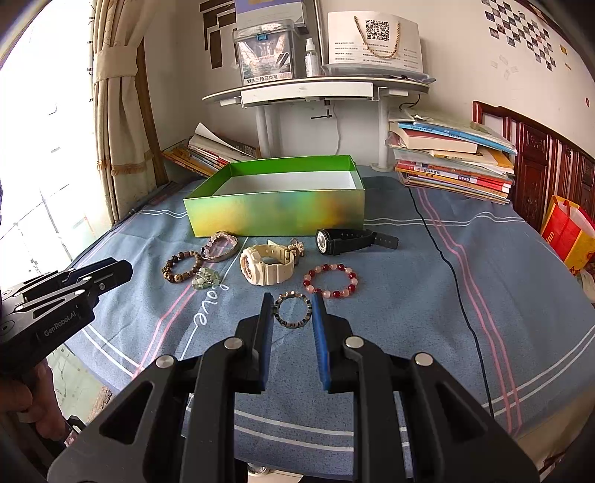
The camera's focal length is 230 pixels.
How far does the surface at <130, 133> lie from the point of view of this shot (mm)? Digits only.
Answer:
424
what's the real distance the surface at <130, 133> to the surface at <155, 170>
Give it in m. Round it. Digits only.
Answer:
0.16
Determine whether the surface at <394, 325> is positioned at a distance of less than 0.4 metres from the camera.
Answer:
yes
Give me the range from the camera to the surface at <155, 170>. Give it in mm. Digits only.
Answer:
564
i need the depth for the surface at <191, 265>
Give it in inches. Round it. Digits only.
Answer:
12
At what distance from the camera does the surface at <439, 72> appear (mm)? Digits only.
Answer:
436
